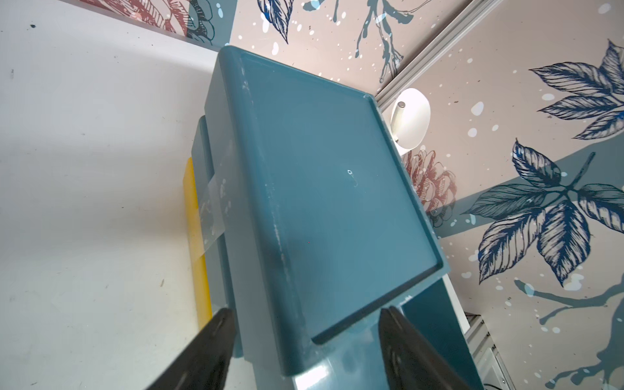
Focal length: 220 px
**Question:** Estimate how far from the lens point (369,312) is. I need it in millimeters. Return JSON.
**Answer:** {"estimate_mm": 144}

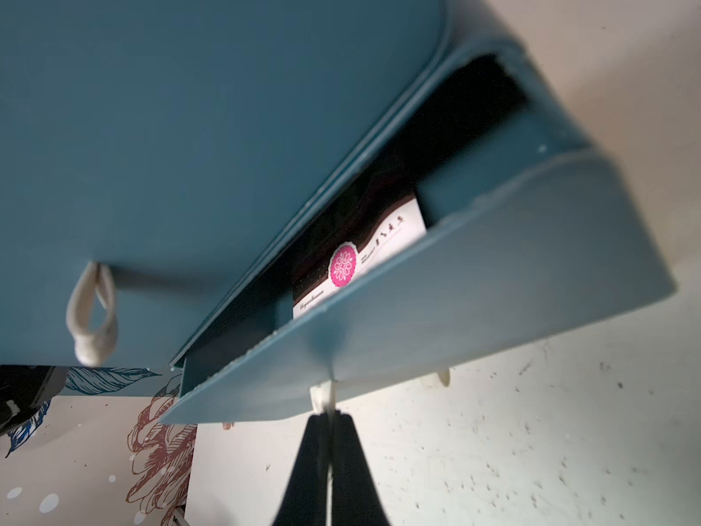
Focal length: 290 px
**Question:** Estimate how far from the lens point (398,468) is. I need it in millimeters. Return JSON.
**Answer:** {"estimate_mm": 210}

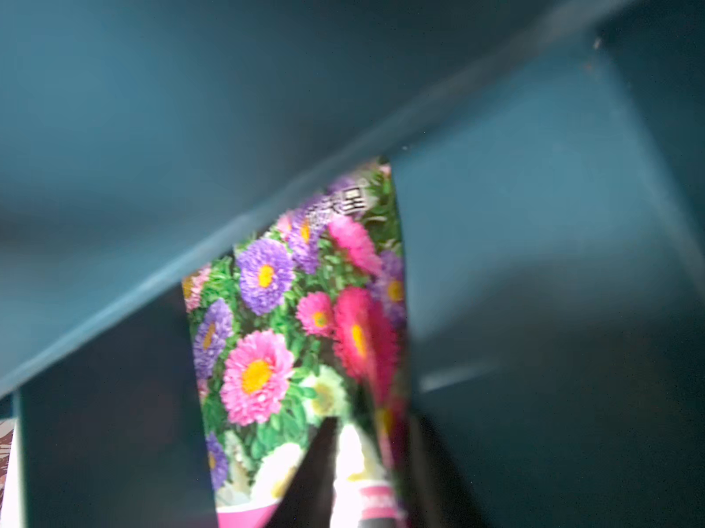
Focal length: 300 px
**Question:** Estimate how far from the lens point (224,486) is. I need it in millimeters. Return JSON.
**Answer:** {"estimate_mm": 128}

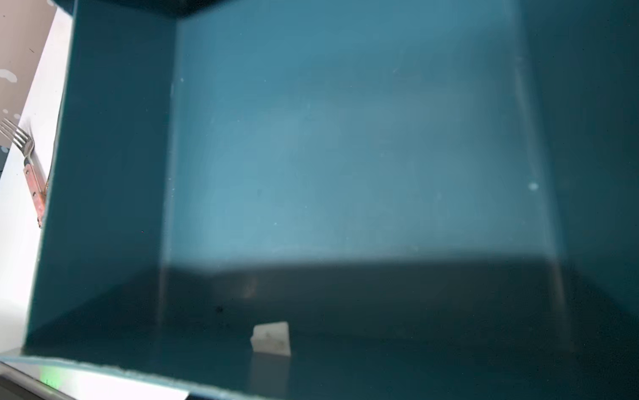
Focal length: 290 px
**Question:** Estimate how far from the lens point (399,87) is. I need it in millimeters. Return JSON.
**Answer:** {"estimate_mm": 131}

